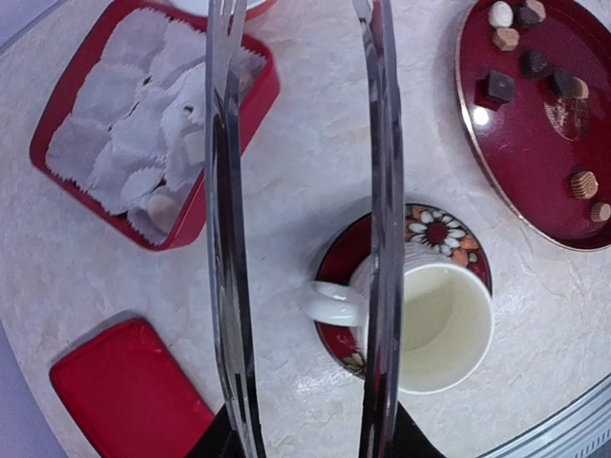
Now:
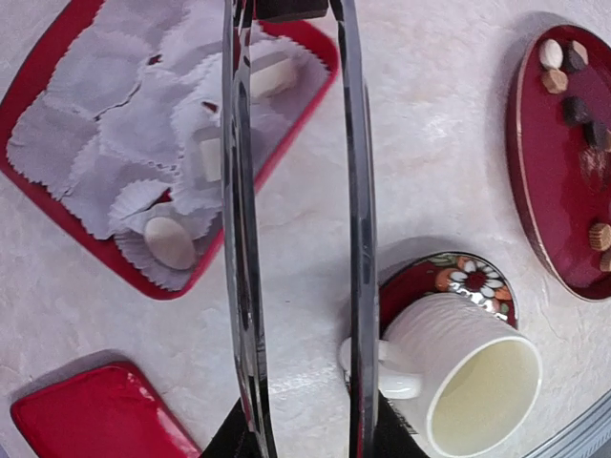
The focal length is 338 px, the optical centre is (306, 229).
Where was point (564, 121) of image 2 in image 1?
[522, 75]
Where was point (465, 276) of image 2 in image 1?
[424, 227]
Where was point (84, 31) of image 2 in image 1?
[95, 65]
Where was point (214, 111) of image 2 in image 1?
[191, 111]
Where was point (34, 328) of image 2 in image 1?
[70, 299]
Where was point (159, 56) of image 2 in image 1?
[150, 77]
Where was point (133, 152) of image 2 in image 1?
[136, 150]
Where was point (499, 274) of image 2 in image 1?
[459, 223]
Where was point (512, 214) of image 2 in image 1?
[473, 168]
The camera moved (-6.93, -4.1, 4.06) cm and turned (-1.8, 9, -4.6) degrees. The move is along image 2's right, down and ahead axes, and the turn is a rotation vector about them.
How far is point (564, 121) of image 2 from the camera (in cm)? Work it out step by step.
Same point in image 1: (522, 75)
Lens distortion: too large to triangulate
Depth ~ 25.9 cm
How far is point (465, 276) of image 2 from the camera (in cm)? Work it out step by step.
Same point in image 1: (424, 227)
Lens distortion: too large to triangulate
Depth ~ 24.5 cm
